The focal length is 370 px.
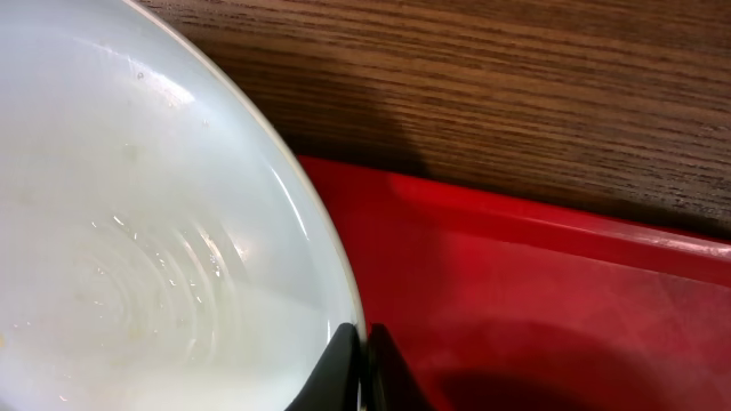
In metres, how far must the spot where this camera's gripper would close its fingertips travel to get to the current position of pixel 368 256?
0.03

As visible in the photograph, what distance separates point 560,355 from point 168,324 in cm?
12.6

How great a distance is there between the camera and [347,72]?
10.5 centimetres

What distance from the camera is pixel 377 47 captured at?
10.3 cm

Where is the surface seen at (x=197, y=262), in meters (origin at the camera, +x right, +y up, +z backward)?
(-0.051, -0.018, -0.114)

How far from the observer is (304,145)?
112mm

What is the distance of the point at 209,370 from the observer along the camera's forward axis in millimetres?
122

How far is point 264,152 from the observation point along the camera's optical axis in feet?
0.33

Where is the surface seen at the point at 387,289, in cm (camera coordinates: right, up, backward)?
(0.8, -2.7, -11.7)

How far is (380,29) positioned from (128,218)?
9.4 centimetres

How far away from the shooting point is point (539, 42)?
9.8 centimetres

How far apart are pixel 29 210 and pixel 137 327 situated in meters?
0.05

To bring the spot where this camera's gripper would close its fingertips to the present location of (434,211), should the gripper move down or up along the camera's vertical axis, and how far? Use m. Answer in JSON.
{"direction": "up", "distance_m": 0.033}

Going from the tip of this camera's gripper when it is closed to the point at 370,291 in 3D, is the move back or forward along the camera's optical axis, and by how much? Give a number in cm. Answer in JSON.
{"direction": "forward", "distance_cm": 2.3}

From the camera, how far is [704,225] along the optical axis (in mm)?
104

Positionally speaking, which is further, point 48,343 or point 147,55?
point 48,343

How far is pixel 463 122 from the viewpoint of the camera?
0.10 m

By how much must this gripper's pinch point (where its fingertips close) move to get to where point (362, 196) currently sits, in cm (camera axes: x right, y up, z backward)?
(0.0, 3.7, -1.0)

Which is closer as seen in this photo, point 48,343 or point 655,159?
point 655,159

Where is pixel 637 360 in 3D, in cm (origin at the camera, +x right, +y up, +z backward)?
(8.5, -4.8, -11.3)

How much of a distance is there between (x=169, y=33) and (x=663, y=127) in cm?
13.4

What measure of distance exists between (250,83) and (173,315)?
0.255 feet

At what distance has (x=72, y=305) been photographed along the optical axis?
0.12 metres

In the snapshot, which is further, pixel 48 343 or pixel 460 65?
pixel 48 343

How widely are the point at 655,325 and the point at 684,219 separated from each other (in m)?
0.03
